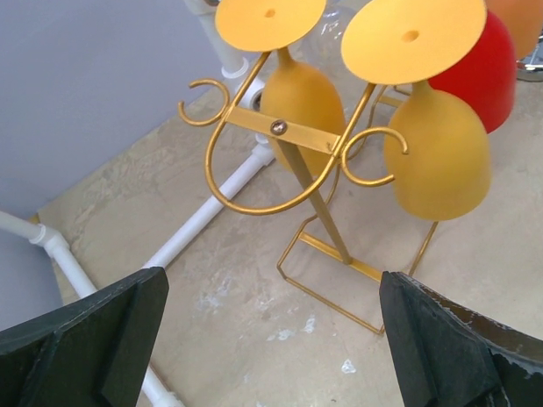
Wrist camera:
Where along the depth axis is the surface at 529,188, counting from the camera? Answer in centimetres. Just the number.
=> 46.9
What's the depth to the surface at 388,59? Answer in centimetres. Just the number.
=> 20.1
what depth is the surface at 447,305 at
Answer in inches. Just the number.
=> 3.7
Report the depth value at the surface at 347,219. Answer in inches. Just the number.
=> 20.8
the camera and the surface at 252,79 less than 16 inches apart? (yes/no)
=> yes
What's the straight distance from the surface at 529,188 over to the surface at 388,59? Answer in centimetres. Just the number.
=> 38.7
